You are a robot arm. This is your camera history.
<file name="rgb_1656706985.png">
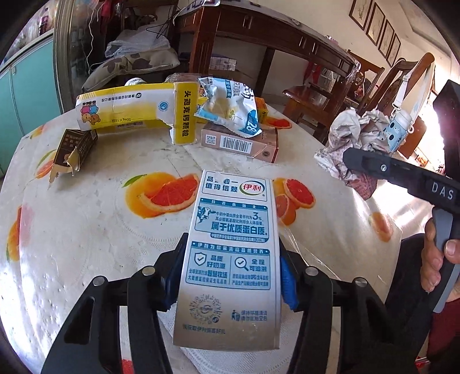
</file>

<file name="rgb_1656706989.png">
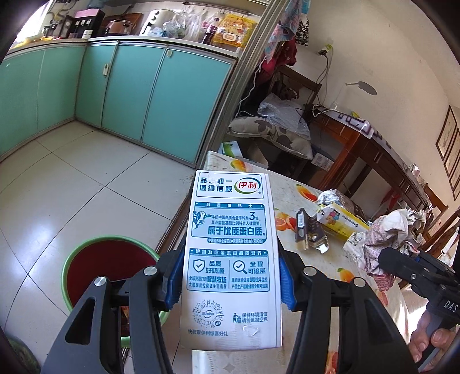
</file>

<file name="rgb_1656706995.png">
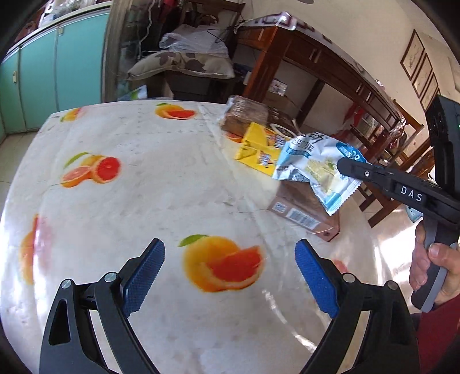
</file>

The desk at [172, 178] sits 17.6 centimeters from the camera.
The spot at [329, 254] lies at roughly 17.6 centimeters from the camera.
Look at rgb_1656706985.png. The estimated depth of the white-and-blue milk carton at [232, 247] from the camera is 8.9 centimeters.
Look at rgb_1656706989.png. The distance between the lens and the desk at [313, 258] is 24.9 centimeters.
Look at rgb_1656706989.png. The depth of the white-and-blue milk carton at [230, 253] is 8.7 centimeters.
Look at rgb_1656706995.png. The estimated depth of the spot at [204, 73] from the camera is 65.6 centimeters.
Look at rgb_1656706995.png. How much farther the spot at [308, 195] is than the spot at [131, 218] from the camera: 5.0 centimeters.
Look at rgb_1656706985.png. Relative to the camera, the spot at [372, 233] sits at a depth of 17.2 centimeters.
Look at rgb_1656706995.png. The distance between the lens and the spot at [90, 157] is 15.5 centimeters.
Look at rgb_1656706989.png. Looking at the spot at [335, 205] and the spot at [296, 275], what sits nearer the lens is the spot at [296, 275].
